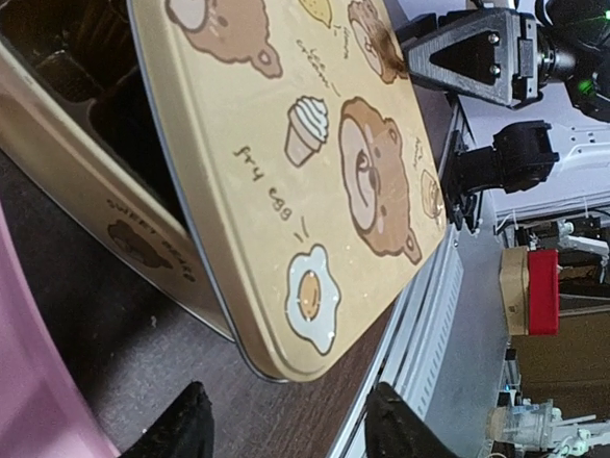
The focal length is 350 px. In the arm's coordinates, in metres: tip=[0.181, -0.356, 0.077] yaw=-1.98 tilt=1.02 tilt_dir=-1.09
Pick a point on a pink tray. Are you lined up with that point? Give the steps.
Pink tray: pixel (14, 403)
Spot straight below the gripper: (176, 369)
Gap right in the picture ≈ -0.071 m
Gap up in the picture ≈ -0.014 m
Picture right, in the arm's axes = (cos(yaw), sin(yaw)) = (cos(-1.98), sin(-1.98)) = (-0.398, -0.917)
Picture up, in the arm's axes = (-sin(yaw), cos(yaw)) = (0.917, -0.398)
Move = gap right · picture right + gap up · picture up = -0.071 · (-0.398, -0.917) + (-0.014) · (0.917, -0.398) = (0.015, 0.071) m
New position = tip + move = (0.181, -0.356) + (0.015, 0.071) = (0.196, -0.285) m
Length of the move = √(0.015² + 0.071²) = 0.073 m
Lined up (within 0.02 m)? 0.073 ≥ 0.02, so no
